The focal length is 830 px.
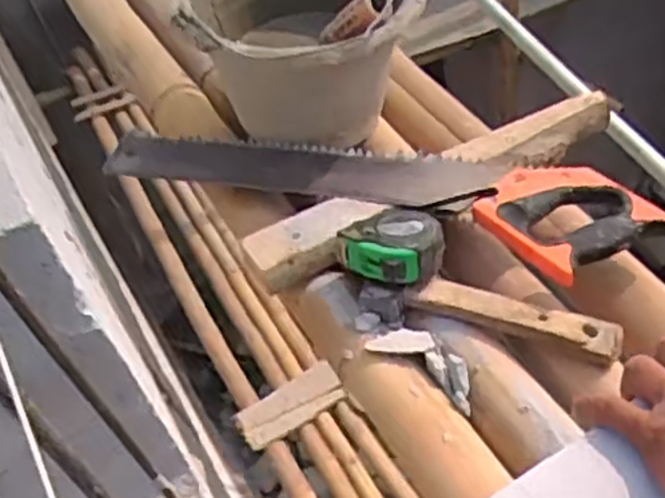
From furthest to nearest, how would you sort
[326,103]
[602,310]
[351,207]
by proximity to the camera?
[326,103] → [351,207] → [602,310]

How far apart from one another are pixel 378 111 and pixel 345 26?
0.189 m

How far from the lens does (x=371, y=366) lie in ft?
2.321

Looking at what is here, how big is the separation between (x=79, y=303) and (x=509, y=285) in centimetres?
39.0

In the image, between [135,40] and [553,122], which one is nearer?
[553,122]

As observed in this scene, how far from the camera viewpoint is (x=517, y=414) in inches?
25.94

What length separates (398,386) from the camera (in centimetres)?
69.8

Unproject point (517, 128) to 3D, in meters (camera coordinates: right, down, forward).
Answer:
(0.185, -0.120, 0.825)

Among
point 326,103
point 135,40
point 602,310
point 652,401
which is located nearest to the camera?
point 652,401

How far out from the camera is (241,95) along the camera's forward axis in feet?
3.126

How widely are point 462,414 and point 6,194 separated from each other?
15.04 inches

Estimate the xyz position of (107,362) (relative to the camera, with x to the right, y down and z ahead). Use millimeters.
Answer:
(-145, 74, 555)

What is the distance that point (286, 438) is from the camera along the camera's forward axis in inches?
96.60

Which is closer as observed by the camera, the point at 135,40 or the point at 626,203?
the point at 626,203

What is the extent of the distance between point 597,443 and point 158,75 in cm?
83.3

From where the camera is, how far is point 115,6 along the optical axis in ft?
3.803

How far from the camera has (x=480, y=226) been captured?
76.4 cm

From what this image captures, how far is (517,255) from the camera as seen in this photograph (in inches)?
29.34

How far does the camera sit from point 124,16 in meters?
1.130

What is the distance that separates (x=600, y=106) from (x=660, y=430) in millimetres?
534

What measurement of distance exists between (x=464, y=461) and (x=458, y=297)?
0.479 ft

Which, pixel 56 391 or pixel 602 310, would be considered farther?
pixel 602 310

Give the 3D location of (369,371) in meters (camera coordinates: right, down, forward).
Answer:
(0.032, 0.106, 0.711)
